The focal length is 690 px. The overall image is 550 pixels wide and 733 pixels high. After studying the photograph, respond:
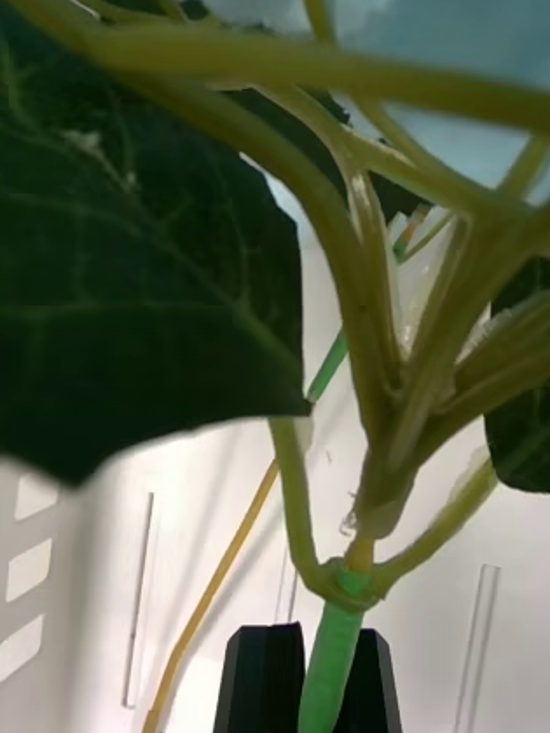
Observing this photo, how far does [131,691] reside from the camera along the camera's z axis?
241mm

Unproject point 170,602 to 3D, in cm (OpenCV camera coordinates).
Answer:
(-3.4, 7.8, 23.5)

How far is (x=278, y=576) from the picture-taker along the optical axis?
0.23 m

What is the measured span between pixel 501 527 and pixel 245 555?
0.08m

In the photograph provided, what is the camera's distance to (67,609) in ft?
0.78

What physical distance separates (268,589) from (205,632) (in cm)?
2.7

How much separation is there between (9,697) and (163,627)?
0.160 ft

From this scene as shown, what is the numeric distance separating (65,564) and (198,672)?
0.06 m

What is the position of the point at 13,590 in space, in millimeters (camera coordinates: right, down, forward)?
(-77, 66, 212)

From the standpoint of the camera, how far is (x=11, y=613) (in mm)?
214

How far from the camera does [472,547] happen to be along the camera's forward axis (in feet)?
0.69

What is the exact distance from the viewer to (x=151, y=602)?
237mm

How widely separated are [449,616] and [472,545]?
0.02 m

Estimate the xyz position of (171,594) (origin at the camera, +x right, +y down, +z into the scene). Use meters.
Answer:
(-0.034, 0.075, 0.234)

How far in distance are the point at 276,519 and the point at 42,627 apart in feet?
0.27

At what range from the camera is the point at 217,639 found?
0.761ft

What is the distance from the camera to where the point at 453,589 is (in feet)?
0.69

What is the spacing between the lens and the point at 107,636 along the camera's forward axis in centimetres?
24.1
